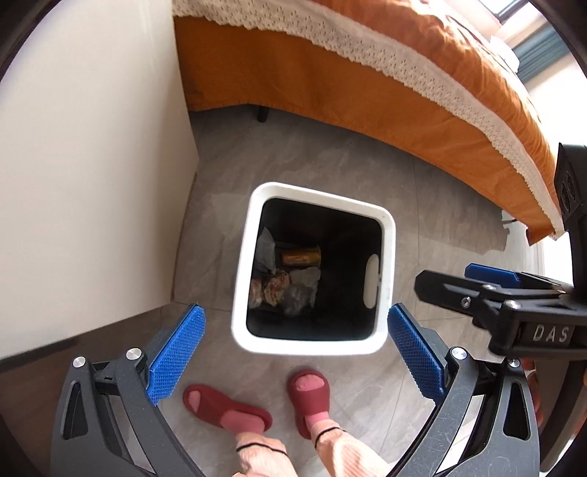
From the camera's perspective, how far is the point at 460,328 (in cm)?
68.2

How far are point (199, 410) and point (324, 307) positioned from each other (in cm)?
41.1

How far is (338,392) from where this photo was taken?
1.757 ft

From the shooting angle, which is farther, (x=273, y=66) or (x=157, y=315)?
(x=157, y=315)

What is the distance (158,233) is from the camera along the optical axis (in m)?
0.308

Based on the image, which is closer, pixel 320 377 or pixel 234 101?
pixel 234 101

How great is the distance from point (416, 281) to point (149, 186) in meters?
0.305

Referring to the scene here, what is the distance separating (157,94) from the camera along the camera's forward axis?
7.18 inches

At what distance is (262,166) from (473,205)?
3.157ft

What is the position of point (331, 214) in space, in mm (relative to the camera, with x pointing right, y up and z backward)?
(54, 44, -318)

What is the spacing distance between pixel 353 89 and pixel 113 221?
47.6cm

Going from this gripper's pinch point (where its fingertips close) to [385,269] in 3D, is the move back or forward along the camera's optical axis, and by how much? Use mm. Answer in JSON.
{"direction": "forward", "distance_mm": 165}

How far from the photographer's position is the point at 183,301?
486 millimetres

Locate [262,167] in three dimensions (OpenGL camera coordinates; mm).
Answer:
(-86, 211, -586)

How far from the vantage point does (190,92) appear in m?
0.378

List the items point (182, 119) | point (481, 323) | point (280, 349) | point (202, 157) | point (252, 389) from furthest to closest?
point (202, 157)
point (252, 389)
point (182, 119)
point (280, 349)
point (481, 323)

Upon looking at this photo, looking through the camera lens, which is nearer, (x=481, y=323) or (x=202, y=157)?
(x=481, y=323)

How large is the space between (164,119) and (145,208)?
0.122 meters

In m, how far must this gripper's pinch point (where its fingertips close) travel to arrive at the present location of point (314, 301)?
0.426

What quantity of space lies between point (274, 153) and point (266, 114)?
134 mm

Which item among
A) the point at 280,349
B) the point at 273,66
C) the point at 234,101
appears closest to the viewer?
the point at 280,349

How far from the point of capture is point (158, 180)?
0.878ft

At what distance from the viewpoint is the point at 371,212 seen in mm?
302

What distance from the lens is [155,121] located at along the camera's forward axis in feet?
0.674

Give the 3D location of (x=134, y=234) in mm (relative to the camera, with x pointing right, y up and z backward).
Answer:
(-195, 13, -226)

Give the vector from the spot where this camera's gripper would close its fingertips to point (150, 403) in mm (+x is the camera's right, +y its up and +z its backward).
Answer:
(-42, -12, 87)

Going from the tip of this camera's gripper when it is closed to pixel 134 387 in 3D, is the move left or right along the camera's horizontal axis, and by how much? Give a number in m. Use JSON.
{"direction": "left", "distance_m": 0.050}
